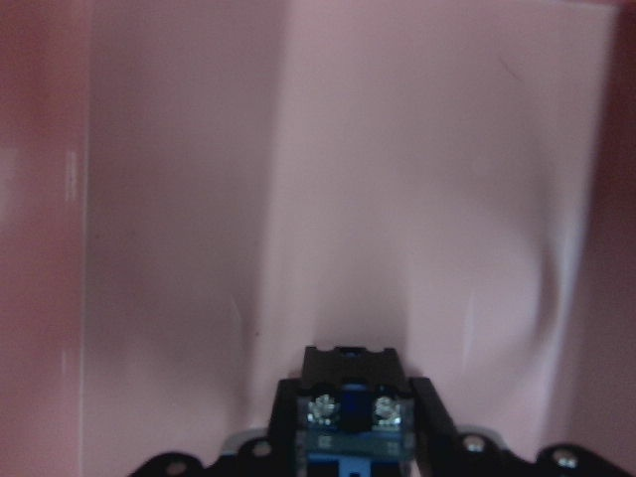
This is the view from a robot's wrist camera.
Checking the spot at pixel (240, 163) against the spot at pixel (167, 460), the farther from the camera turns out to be the spot at pixel (240, 163).
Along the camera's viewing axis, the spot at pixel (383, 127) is 14.1 centimetres out.
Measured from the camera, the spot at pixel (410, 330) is 15.0 centimetres away.
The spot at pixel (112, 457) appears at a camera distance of 15.6 centimetres.
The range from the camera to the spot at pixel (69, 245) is 14.0 centimetres.
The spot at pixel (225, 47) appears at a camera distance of 13.7 centimetres.
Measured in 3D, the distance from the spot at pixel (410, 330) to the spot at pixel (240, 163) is 7.6 centimetres.
